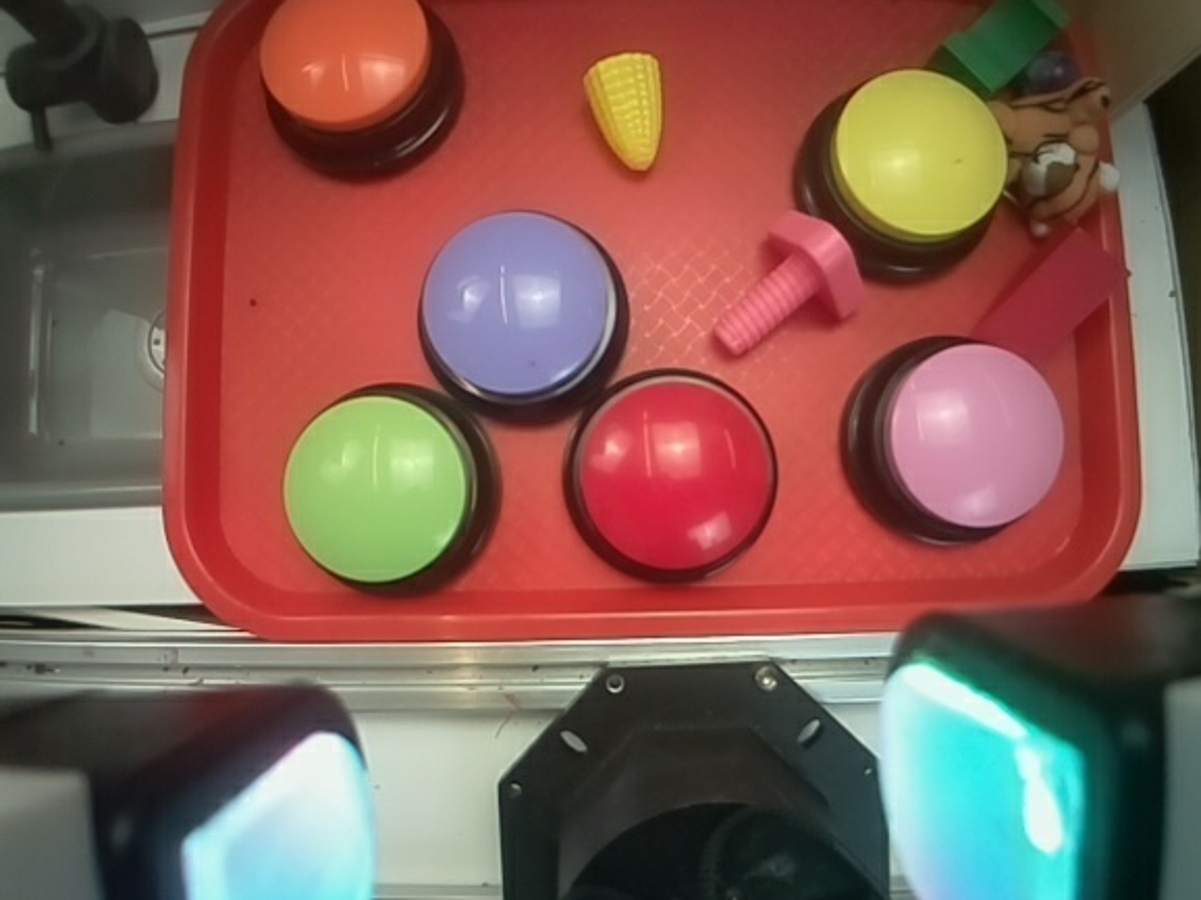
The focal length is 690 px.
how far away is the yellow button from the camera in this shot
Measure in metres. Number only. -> 0.263
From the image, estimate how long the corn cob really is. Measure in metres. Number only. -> 0.041
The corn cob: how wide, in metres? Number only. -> 0.028
